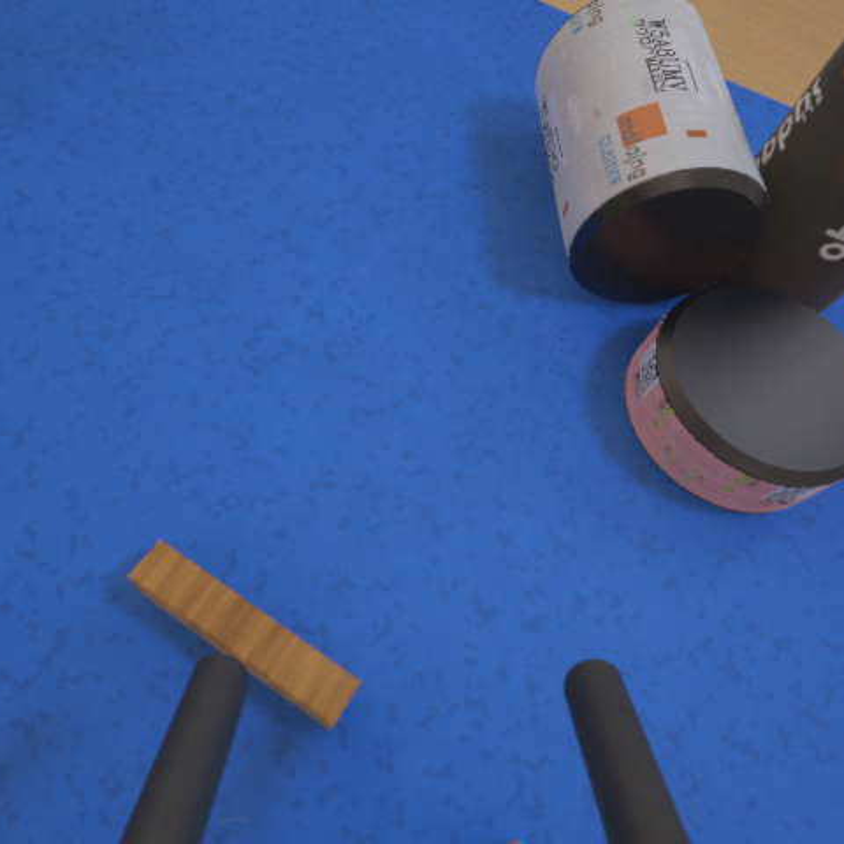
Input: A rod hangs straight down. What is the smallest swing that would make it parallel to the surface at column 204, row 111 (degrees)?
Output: 90°
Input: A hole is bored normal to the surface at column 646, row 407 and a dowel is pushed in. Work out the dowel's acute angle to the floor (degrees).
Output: 0°
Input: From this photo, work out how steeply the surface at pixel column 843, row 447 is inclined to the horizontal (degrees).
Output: 0°
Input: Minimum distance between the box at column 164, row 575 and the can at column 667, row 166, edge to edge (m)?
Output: 0.174 m
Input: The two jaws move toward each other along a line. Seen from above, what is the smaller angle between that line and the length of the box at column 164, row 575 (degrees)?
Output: 32°
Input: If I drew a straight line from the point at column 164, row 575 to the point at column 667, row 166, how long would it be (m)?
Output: 0.212 m
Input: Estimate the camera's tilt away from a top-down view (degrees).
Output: 29°
